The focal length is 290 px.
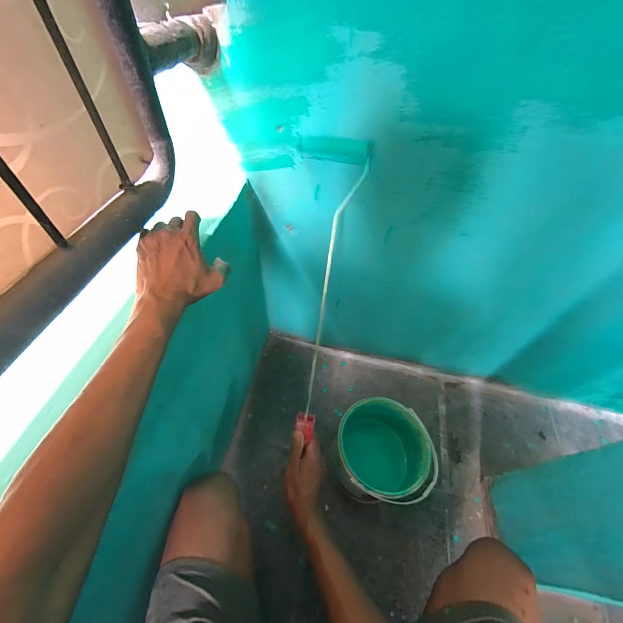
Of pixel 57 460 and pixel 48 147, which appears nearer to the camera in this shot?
pixel 57 460

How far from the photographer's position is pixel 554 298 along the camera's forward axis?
1.953 feet

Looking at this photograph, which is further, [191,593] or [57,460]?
[191,593]

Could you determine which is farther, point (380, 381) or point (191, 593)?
point (380, 381)

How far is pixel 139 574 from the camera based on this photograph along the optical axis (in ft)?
1.354

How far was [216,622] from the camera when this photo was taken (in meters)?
0.365

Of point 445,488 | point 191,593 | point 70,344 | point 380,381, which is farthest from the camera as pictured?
point 380,381

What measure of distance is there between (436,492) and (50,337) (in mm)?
808

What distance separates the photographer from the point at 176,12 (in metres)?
0.341

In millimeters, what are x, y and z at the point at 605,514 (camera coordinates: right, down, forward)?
(429, 297, 421)

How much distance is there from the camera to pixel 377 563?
2.003ft

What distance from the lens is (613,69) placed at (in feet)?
1.110

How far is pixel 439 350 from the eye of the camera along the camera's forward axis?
802 mm

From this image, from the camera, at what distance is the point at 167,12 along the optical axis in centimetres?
33.1

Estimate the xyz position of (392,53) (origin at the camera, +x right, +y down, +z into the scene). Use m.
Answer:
(0.101, -0.325, 0.362)

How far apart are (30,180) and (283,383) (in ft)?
2.301

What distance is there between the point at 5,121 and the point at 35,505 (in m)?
0.269

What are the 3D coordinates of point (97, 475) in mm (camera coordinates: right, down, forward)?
(-156, 119, 210)

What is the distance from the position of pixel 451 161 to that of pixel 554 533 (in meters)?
0.646

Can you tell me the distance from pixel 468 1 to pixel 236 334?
597mm

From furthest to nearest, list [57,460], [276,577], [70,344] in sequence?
[276,577] > [70,344] > [57,460]

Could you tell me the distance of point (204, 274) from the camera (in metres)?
0.356

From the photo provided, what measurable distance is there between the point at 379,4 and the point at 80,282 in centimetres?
44.8
